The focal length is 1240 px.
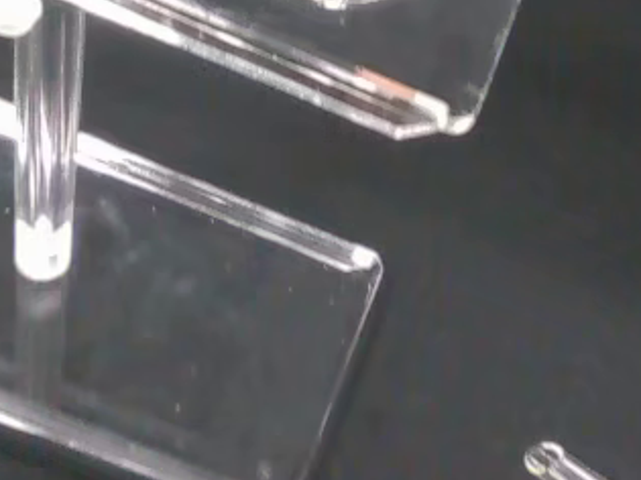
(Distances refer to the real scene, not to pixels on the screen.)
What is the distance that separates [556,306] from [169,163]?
143mm

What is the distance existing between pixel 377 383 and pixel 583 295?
8.6 cm

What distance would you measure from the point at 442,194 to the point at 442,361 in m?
0.067

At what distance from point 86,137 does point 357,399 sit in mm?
128

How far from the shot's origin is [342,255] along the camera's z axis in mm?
426

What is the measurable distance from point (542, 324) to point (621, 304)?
33mm

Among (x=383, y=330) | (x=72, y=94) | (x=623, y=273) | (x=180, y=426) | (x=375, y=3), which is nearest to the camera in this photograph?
(x=375, y=3)

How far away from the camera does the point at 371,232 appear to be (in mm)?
433

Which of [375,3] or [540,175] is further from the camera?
[540,175]

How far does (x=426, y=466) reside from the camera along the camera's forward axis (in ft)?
1.290

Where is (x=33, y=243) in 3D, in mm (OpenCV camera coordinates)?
(-84, 1, 379)

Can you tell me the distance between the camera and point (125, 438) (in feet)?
1.248

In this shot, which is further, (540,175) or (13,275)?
(540,175)

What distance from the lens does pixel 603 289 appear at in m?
0.440

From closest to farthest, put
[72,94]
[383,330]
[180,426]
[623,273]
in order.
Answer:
[72,94] → [180,426] → [383,330] → [623,273]

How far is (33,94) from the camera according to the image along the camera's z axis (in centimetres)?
32.0

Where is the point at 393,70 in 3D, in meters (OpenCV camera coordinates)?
(0.014, -0.032, 0.231)

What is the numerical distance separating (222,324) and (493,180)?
0.118 metres

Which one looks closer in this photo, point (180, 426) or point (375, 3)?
point (375, 3)

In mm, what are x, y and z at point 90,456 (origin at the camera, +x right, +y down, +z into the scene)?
(-66, 63, 376)

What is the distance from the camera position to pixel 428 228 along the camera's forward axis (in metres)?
0.439

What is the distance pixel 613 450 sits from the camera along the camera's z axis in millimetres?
409

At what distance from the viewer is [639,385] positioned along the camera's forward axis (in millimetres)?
423
